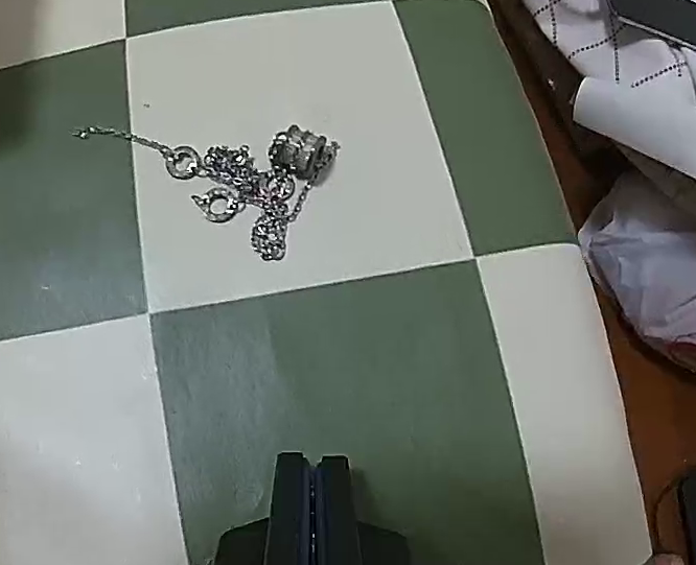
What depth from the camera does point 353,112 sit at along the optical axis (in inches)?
6.18

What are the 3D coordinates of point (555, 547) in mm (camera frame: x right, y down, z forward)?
(46, 57, 128)

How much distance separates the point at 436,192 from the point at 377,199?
0.014 metres

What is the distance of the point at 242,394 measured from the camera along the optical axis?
133 mm

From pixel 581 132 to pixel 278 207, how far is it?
55.5 cm

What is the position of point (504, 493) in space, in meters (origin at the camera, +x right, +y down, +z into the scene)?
(0.034, 0.045, 0.131)

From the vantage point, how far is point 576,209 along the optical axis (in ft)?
2.132

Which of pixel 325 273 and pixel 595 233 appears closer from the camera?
pixel 325 273

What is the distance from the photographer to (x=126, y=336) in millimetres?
135

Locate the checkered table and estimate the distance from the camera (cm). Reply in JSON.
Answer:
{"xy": [295, 332], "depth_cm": 13.8}

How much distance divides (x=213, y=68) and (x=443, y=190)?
0.067 meters

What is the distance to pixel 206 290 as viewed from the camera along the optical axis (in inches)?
5.49

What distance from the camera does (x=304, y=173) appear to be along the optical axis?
0.486 feet

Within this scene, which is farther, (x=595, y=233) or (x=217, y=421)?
(x=595, y=233)

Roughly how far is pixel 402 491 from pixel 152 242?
0.078 meters

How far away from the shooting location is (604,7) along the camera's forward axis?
497 mm

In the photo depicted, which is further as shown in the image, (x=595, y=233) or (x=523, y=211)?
(x=595, y=233)

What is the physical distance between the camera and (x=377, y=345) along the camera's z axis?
13.9 centimetres
